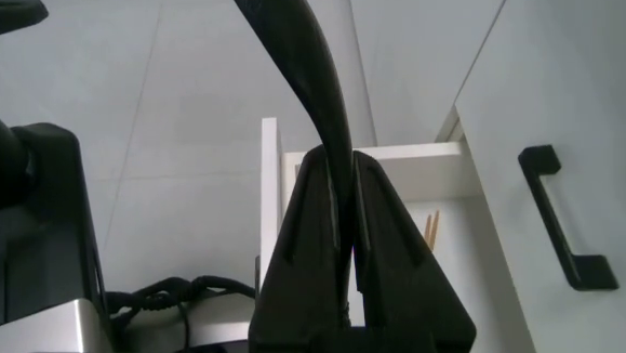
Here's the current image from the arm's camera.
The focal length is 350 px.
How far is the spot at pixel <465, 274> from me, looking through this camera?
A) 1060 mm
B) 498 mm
B

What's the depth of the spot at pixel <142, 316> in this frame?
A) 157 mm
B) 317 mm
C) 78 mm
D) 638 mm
D

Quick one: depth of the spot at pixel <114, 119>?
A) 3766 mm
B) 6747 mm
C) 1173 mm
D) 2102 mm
C

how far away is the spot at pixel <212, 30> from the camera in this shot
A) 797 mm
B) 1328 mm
B

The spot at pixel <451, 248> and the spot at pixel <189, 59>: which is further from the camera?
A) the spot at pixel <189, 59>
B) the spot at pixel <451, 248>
A

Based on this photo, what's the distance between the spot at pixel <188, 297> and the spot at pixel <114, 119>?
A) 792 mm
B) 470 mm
A

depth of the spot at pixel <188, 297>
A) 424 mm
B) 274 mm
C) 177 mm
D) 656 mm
D

